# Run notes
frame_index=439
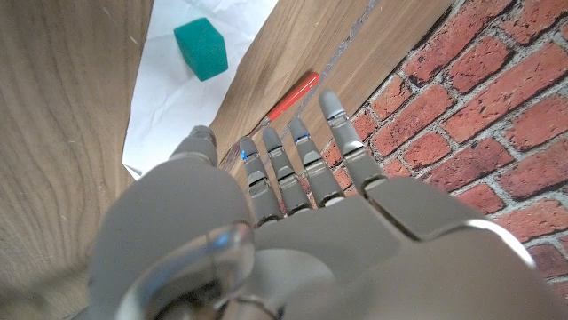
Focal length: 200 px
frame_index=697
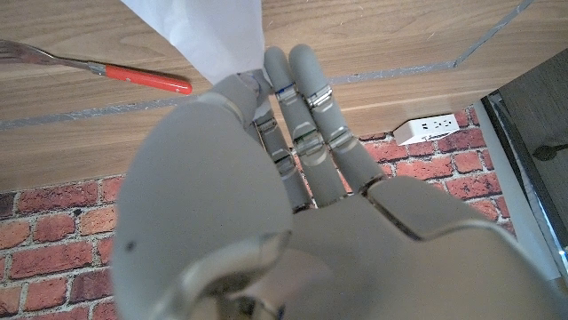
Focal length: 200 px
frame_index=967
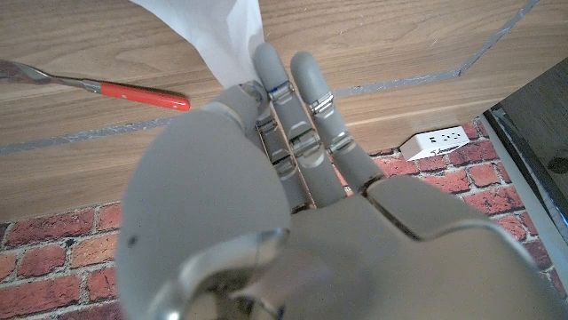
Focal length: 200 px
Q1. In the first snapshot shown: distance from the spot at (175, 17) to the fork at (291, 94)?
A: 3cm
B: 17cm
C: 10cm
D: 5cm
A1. B

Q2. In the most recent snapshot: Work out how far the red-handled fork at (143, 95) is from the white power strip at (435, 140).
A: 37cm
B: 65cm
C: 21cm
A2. B

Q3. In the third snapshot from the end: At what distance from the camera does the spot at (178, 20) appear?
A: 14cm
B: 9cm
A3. A

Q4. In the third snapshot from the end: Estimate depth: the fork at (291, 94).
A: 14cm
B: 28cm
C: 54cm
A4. B

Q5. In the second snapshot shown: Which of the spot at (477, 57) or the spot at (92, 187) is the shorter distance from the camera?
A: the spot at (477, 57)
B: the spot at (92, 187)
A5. A

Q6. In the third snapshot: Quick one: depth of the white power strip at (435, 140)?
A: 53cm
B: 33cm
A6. A

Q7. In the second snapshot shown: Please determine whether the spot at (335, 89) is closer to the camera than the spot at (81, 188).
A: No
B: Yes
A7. B

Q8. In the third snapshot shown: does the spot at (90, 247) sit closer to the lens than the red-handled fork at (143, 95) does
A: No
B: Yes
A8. A

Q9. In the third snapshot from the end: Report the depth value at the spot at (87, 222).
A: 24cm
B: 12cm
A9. A

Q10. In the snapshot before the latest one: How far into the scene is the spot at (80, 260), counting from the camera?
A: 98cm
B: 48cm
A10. B

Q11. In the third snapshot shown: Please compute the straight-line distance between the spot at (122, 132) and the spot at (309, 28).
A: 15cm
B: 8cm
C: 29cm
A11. C

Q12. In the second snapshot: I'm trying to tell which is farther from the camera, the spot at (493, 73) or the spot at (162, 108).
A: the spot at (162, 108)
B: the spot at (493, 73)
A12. B

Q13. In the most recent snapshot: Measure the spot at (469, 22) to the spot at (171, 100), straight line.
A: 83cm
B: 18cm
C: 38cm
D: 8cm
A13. C

